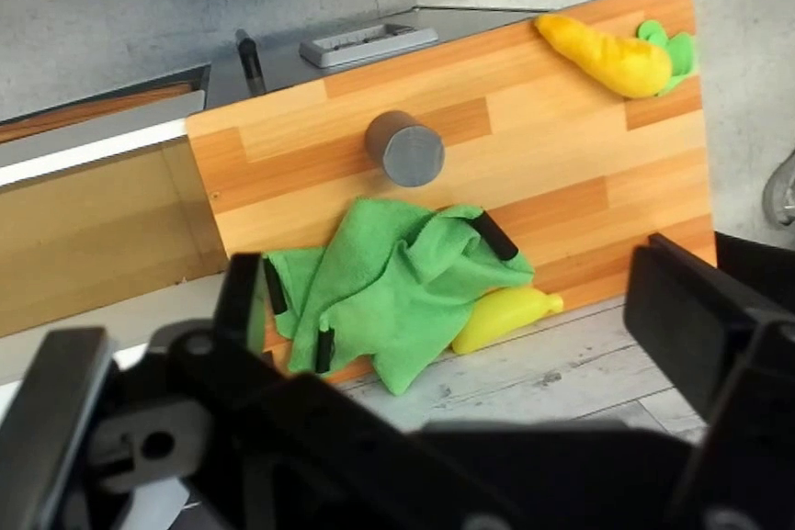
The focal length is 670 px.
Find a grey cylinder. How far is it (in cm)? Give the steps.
Pixel: (412, 154)
Endpoints: (386, 176), (421, 123)
Size in pixels = sqrt((421 - 386)^2 + (176 - 123)^2) = 64 px
True size: about 4.3 cm
Distance from the camera = focal length * true size / size in pixels = 670 * 4.3 / 64 = 45.0 cm
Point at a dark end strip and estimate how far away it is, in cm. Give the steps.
Pixel: (494, 236)
Endpoints: (478, 218), (512, 257)
Size in pixels = sqrt((512 - 478)^2 + (257 - 218)^2) = 52 px
True size: about 4.0 cm
Distance from the camera = focal length * true size / size in pixels = 670 * 4.0 / 52 = 51.5 cm
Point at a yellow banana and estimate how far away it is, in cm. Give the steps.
Pixel: (504, 317)
Endpoints: (492, 292), (511, 332)
Size in pixels = sqrt((511 - 492)^2 + (332 - 292)^2) = 44 px
True size: about 3.6 cm
Distance from the camera = focal length * true size / size in pixels = 670 * 3.6 / 44 = 54.8 cm
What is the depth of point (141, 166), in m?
0.591
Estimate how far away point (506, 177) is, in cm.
54.2
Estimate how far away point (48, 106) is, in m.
1.005
